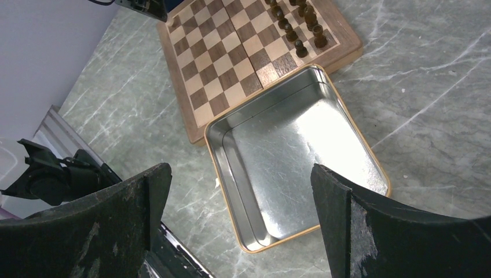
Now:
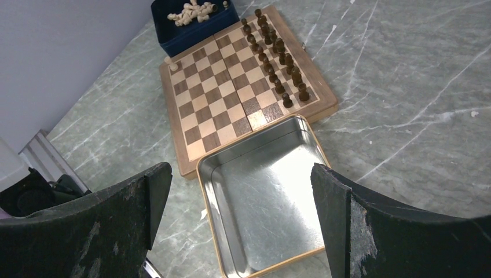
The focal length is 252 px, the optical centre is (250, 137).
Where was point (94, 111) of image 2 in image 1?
[98, 82]
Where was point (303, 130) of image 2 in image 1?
[321, 82]
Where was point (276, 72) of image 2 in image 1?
[286, 16]
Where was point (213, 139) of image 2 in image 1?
[221, 101]
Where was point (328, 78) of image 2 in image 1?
[350, 16]
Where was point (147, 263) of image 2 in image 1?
[168, 232]
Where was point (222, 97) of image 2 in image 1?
[227, 52]
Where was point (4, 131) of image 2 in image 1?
[17, 110]
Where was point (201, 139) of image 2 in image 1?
[208, 102]
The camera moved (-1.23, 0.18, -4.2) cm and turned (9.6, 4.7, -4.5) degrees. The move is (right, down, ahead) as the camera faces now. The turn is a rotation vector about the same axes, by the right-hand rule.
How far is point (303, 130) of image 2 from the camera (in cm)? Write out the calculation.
In image 1: (321, 82)
Lens distortion: small
With the camera's turn undone = (321, 82) rotated by (-9.6, -4.7, 4.5) degrees = (300, 130)
Parallax in x = 300 - 303 = -3 px, too small to triangulate
Estimated depth ≈ 39.9 cm
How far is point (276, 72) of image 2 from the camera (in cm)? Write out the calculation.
In image 1: (286, 16)
Lens distortion: small
With the camera's turn undone = (286, 16) rotated by (-9.6, -4.7, 4.5) degrees = (271, 67)
Parallax in x = 271 - 276 = -5 px, too small to triangulate
Estimated depth ≈ 45.5 cm
